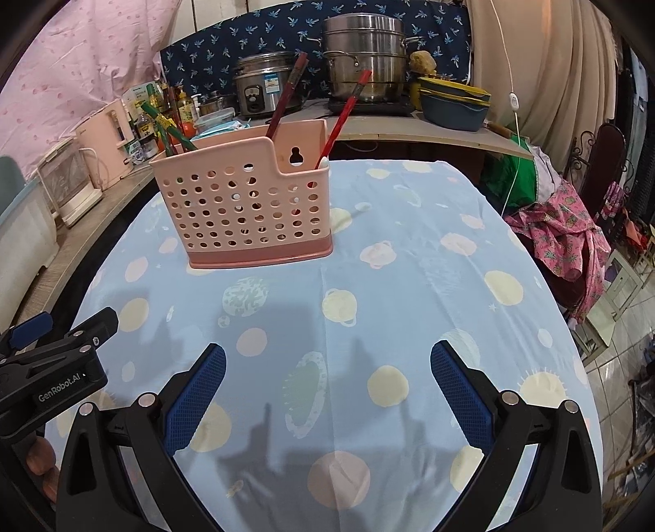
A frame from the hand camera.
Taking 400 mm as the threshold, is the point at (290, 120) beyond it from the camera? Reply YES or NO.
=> YES.
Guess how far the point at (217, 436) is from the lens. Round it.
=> 16 cm.
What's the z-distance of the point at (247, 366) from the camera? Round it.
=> 21 cm.
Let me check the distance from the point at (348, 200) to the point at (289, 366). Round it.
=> 26 cm.
